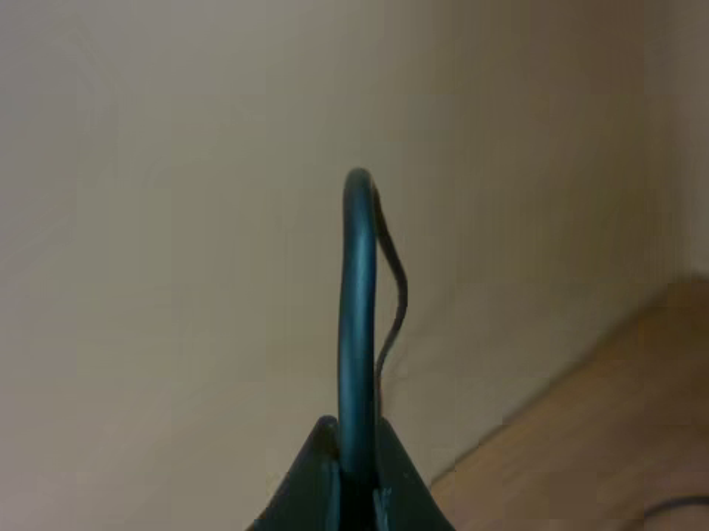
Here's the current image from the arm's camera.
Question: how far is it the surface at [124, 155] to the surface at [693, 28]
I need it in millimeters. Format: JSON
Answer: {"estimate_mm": 446}

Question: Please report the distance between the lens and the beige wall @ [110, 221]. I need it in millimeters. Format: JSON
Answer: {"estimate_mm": 276}

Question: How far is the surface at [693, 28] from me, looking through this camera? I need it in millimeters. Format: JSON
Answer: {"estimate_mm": 389}

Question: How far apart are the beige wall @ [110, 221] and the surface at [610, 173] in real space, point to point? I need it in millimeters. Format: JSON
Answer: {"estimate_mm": 416}

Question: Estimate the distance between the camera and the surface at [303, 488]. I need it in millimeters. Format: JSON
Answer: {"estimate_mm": 64}

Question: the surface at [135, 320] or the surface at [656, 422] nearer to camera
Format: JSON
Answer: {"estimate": "surface at [135, 320]"}

